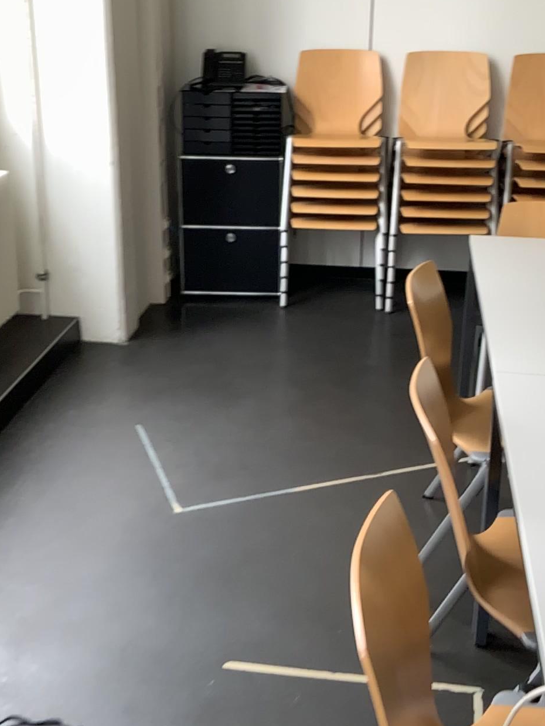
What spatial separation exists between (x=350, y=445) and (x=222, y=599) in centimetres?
94

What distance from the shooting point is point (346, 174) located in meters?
4.36

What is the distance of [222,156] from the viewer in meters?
4.53

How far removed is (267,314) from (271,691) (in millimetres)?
2514

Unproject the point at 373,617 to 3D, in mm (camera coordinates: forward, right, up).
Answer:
(1286, 134, -338)

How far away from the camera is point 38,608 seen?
2516mm

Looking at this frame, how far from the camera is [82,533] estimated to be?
9.30 ft

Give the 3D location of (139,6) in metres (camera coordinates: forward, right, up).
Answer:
(4.22, -0.61, 1.64)

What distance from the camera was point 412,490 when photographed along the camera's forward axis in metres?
2.96

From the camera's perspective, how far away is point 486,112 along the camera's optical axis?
4551 mm

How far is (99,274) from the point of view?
4.05 meters

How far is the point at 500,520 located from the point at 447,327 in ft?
2.63

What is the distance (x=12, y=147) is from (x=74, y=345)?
881 millimetres

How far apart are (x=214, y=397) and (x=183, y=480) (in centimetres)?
64

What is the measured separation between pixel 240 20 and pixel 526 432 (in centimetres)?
340

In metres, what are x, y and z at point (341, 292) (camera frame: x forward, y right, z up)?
(4.81, 0.36, 0.36)

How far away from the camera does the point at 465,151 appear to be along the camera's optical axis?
168 inches

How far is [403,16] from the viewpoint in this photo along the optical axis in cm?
453
